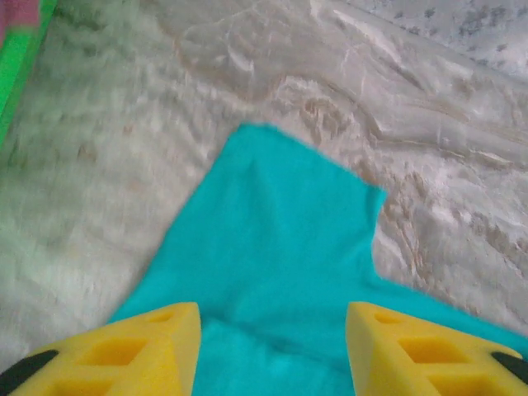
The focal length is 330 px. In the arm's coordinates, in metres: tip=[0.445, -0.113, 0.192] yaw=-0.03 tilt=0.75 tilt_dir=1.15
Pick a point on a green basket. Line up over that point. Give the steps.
Green basket: pixel (19, 51)
Where the gripper would land: (198, 293)
Offset right in the picture ≈ -0.102 m
Offset up in the picture ≈ 0.115 m
Picture right, in the arm's axes = (cos(yaw), sin(yaw)) = (cos(-0.03), sin(-0.03)) = (1.000, -0.030)
Picture up, in the arm's axes = (-sin(yaw), cos(yaw)) = (0.030, 1.000)
Move = offset right · picture right + offset up · picture up = -0.102 · (1.000, -0.030) + 0.115 · (0.030, 1.000) = (-0.099, 0.118) m
Goal = tip + move = (0.445, -0.113) + (-0.099, 0.118) = (0.346, 0.005) m
Distance to move = √((-0.099)² + 0.118²) = 0.154 m
Lined up before moving (within 0.02 m)? 0.154 ≥ 0.02, so no
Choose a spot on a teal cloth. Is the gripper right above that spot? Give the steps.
Teal cloth: pixel (266, 247)
Where the gripper would land: (198, 293)
Offset right in the picture ≈ 0.055 m
Offset up in the picture ≈ 0.037 m
Picture right, in the arm's axes = (cos(yaw), sin(yaw)) = (cos(-0.03), sin(-0.03)) = (1.000, -0.030)
Picture up, in the arm's axes = (-sin(yaw), cos(yaw)) = (0.030, 1.000)
Move = offset right · picture right + offset up · picture up = 0.055 · (1.000, -0.030) + 0.037 · (0.030, 1.000) = (0.056, 0.035) m
Goal = tip + move = (0.445, -0.113) + (0.056, 0.035) = (0.501, -0.078) m
Distance to move = √(0.056² + 0.035²) = 0.066 m
Lined up (within 0.02 m)? 0.066 ≥ 0.02, so no
